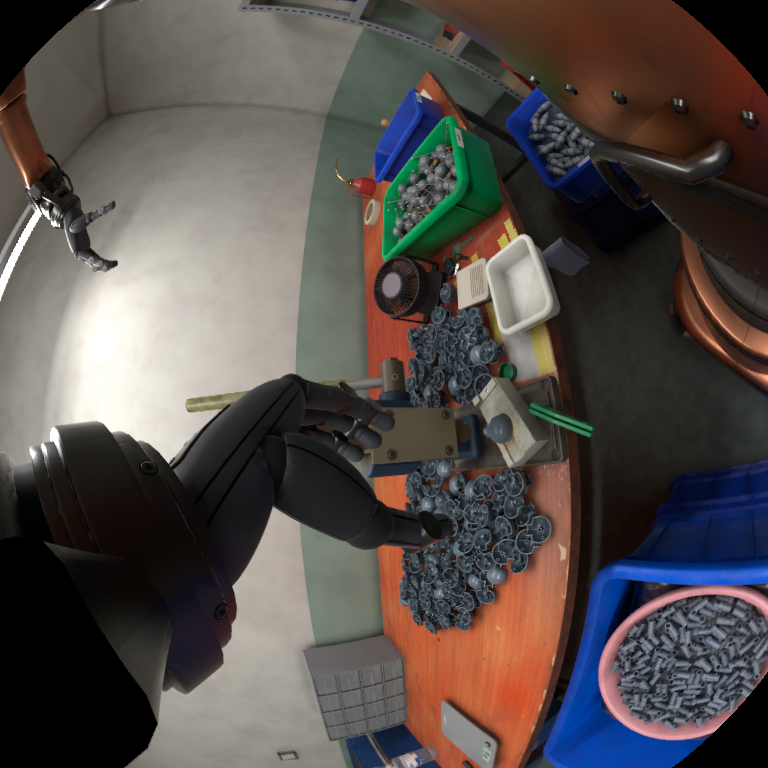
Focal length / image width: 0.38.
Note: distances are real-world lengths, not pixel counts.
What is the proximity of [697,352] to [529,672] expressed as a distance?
95.9 centimetres

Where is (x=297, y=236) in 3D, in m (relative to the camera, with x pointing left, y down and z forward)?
(0.352, -0.601, 1.038)

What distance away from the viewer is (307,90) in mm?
1116

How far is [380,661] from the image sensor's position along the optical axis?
1.979 feet

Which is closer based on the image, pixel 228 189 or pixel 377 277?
pixel 377 277

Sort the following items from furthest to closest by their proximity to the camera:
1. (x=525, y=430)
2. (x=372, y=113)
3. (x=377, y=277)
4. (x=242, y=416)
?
(x=372, y=113), (x=377, y=277), (x=525, y=430), (x=242, y=416)

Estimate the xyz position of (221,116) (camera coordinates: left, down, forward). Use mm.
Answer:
(1011, -1664, 1037)

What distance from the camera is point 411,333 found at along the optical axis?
64.9 cm

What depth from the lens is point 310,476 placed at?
0.244ft

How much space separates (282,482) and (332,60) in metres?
2.152

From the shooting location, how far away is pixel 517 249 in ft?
1.174

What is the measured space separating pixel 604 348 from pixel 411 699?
142.2 centimetres

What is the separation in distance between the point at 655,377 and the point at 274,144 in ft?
6.662

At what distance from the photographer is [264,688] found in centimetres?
55.4

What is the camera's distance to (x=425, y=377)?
60.5cm

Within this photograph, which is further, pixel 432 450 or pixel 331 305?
pixel 331 305

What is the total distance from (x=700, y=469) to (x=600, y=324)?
0.648 m

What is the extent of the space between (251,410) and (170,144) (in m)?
1.908

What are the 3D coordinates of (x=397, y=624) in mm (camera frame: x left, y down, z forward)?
(-42, 754, 688)

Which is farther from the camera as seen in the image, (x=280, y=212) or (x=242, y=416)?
(x=280, y=212)

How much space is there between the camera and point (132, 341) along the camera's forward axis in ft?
2.312

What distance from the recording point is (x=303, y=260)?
3.349ft

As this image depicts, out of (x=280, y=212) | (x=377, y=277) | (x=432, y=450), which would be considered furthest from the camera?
(x=280, y=212)
